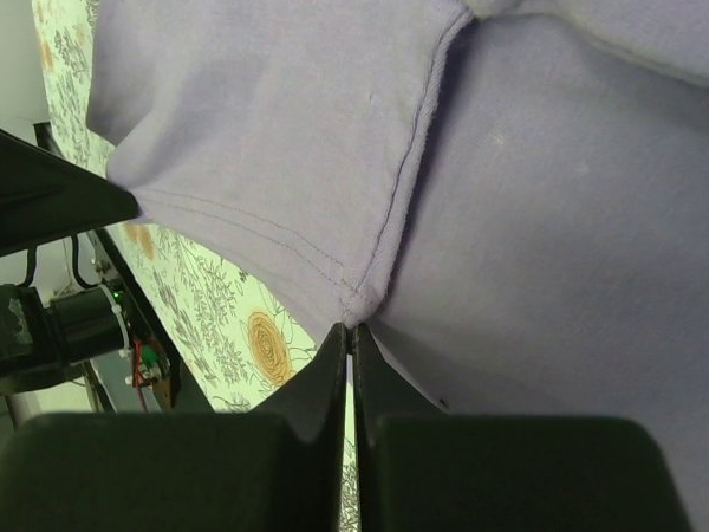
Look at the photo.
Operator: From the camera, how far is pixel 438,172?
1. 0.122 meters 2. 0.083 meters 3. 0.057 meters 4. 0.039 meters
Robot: 1.
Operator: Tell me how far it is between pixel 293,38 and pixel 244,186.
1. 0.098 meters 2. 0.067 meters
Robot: 2.
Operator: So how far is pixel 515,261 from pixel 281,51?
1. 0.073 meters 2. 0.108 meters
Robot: 2.
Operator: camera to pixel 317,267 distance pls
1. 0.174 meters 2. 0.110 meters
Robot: 1.
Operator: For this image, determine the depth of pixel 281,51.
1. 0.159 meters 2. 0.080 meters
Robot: 1.
